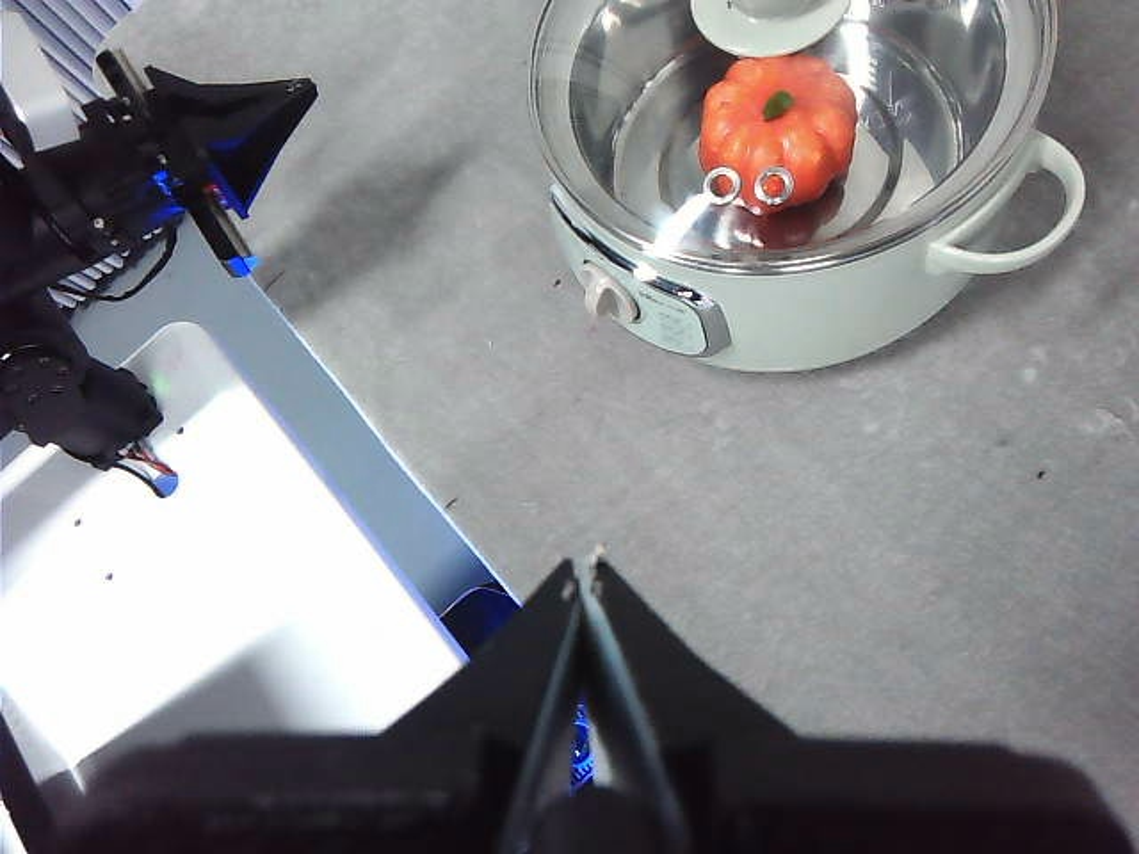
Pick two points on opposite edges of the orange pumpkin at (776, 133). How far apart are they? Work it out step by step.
Real size ≈ 7.6 cm
Opposite edges: (702, 133), (855, 133)
Size in the image = 855 − 702 = 153 px
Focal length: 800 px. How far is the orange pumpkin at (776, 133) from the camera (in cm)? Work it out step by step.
Depth = focal length × real size / size in the image = 800 × 7.6 / 153 = 39.7 cm
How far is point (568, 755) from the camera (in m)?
0.113
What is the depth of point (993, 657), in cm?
39.8
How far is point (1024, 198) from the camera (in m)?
0.465
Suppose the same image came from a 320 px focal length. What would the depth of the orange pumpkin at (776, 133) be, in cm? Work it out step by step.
Depth = focal length × real size / size in the image = 320 × 7.6 / 153 = 15.9 cm
